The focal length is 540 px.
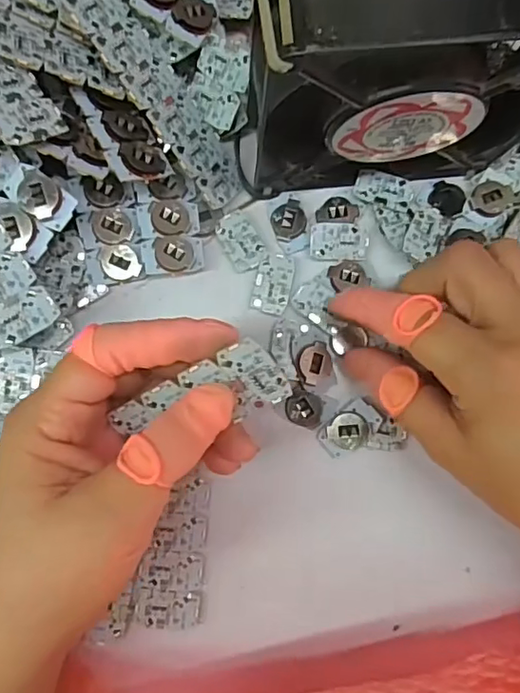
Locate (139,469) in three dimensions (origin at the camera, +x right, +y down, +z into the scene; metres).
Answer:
(-0.040, 0.041, 0.180)

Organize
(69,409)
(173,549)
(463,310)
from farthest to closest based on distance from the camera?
(173,549), (463,310), (69,409)

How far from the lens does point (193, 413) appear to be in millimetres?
191

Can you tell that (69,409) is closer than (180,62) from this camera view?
Yes

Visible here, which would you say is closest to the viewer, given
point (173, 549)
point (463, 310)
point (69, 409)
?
point (69, 409)

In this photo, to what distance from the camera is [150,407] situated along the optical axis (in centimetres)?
21.1

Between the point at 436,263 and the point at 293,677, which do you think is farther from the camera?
the point at 293,677

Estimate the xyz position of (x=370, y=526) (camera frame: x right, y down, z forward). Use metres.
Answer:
(0.056, 0.091, 0.274)

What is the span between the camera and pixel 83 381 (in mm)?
192

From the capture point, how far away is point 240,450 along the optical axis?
0.705 ft

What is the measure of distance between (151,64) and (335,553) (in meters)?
0.251

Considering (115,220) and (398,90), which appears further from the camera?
(115,220)

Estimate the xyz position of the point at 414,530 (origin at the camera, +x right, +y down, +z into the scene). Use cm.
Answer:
(7.8, 9.3, 27.3)

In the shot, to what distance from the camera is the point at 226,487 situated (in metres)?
0.266

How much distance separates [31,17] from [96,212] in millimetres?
84

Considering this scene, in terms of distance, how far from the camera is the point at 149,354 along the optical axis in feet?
0.642

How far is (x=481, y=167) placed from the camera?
0.906 ft

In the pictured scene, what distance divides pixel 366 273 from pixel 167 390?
0.127 metres

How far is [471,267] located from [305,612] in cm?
18.3

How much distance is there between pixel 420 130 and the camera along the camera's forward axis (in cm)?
22.4

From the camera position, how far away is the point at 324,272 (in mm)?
274

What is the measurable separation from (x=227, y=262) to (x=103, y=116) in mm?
87

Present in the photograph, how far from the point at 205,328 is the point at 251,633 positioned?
0.163 m
